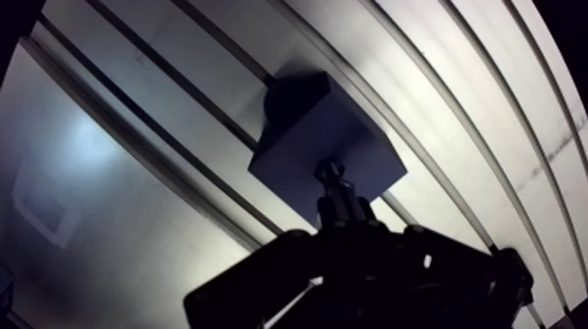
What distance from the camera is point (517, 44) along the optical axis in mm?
222

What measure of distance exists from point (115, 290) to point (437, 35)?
1.471 feet

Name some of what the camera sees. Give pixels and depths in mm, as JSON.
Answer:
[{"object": "bolt", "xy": [331, 173], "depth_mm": 201}]

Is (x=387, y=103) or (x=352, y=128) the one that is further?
(x=387, y=103)

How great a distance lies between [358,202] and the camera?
0.159m

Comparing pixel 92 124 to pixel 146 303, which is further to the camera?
pixel 146 303

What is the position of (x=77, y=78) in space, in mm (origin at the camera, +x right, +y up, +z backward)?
(-194, 85, -268)

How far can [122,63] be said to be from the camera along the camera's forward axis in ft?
0.853

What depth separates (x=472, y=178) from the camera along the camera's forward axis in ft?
0.919

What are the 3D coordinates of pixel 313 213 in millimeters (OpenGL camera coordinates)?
(22, -31, -226)

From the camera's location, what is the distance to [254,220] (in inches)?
12.57

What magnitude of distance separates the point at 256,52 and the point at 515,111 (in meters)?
0.239

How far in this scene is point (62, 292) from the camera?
0.392 m

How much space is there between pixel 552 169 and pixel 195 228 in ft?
1.226

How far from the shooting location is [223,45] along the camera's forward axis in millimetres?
254

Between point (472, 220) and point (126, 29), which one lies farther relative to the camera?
point (472, 220)

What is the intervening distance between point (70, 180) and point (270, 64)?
23.9 cm

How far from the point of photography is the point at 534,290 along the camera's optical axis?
0.341m
